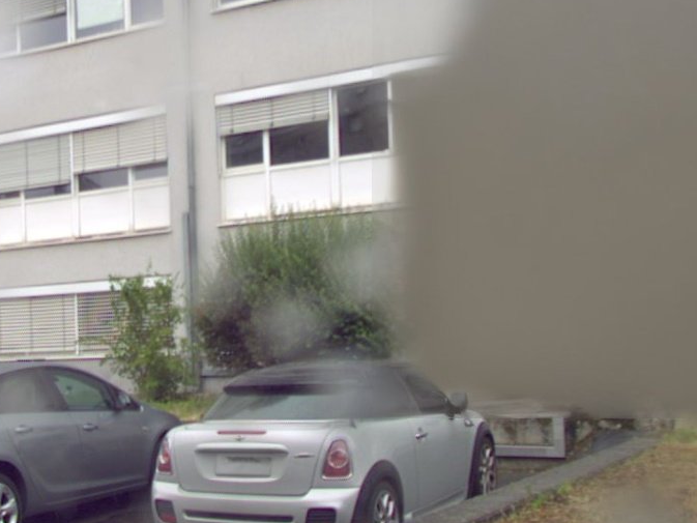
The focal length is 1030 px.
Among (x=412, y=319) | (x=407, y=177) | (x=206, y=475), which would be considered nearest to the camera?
(x=206, y=475)

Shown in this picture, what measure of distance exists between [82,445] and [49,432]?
1.62ft

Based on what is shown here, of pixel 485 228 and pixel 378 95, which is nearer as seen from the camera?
pixel 485 228

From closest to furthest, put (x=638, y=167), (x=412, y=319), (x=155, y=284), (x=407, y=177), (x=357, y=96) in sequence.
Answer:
(x=412, y=319) → (x=638, y=167) → (x=407, y=177) → (x=155, y=284) → (x=357, y=96)

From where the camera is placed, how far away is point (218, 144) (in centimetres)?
1850

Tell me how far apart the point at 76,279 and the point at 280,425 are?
43.3 ft

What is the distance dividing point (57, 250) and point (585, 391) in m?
10.6

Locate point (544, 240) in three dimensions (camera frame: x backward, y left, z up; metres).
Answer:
(-16.67, -2.78, 0.27)

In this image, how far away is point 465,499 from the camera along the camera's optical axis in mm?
8600

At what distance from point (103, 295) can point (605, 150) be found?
9364mm

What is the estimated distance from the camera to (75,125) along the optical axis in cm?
1940

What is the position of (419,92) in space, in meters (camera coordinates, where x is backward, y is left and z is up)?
(-21.32, -1.27, 3.17)

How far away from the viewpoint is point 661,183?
16239mm

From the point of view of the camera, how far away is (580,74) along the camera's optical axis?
1671 centimetres

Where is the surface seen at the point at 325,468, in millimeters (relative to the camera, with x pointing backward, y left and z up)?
(-6406, 142, -1228)

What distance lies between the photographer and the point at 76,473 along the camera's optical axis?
335 inches

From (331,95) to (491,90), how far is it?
2560mm

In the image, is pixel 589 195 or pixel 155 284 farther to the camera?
pixel 155 284

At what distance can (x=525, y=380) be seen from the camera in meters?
15.1

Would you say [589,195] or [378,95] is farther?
[378,95]

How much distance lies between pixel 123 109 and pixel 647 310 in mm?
9374

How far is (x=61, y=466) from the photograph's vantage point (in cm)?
835

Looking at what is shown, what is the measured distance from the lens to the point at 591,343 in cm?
1637
